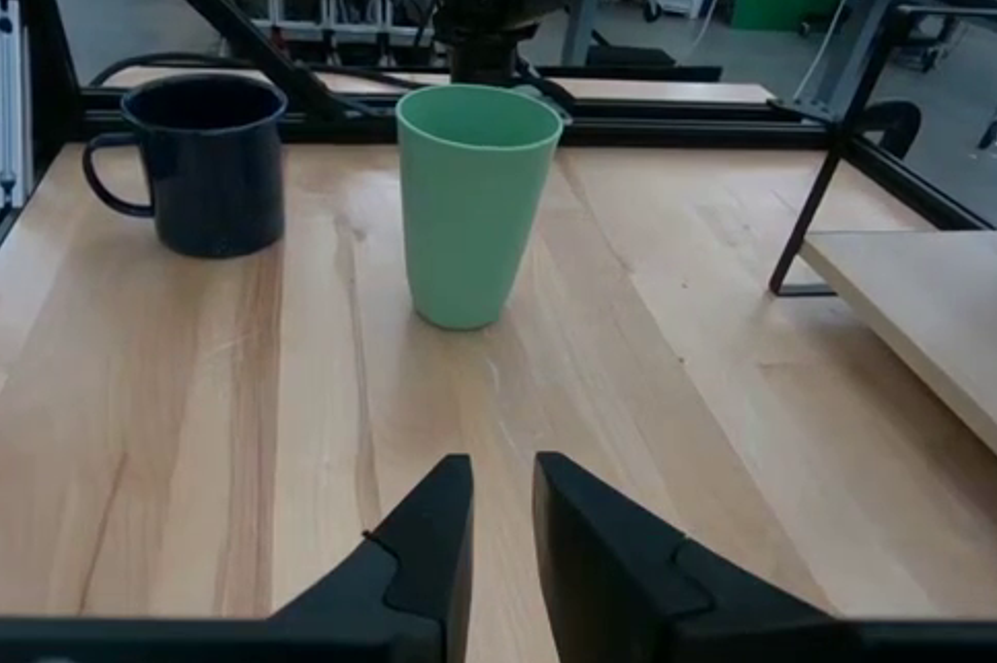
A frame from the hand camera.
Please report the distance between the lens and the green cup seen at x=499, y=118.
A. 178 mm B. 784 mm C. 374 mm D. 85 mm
C
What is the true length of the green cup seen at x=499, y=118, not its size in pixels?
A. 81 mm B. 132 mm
B
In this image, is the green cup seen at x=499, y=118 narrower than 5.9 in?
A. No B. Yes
B
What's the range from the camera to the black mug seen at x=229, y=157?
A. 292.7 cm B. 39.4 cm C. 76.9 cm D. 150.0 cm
B
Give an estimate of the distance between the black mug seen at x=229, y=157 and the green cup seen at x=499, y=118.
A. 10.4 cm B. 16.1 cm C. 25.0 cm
B
